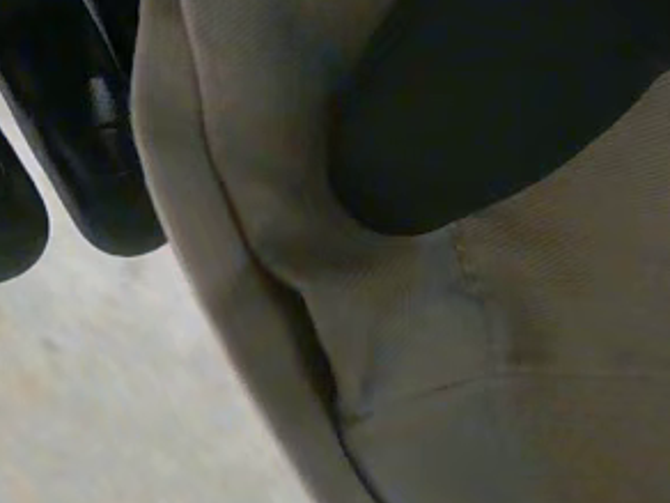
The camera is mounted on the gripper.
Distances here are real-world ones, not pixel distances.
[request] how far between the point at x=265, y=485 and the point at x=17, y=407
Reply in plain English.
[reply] The distance is about 8.9 in.
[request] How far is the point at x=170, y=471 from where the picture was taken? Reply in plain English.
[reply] About 29.3 in.
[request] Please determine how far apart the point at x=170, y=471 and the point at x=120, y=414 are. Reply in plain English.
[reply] 2.6 in or so.
